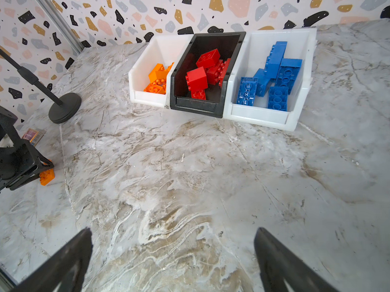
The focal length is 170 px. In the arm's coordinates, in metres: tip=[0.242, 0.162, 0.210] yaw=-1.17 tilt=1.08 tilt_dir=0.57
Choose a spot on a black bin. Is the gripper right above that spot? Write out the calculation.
Black bin: pixel (196, 107)
Going straight down, the gripper lands at: (211, 250)
Error right in the picture: about 0.006 m (measured parallel to the ground, though from here the point appears left of the landing spot)
Error up in the picture: about 0.243 m
Picture right, in the arm's axes = (cos(yaw), sin(yaw)) = (cos(-1.17), sin(-1.17)) = (0.390, -0.921)
Picture up, in the arm's axes = (-sin(yaw), cos(yaw)) = (0.921, 0.390)
Move = error right * picture right + error up * picture up = 0.006 * (0.390, -0.921) + 0.243 * (0.921, 0.390) = (0.226, 0.089) m
Goal = tip + move = (0.242, 0.162) + (0.226, 0.089) = (0.468, 0.251) m
Length of the move = sqrt(0.226^2 + 0.089^2) = 0.243 m
Lined up (within 0.02 m)? 0.243 >= 0.02, so no
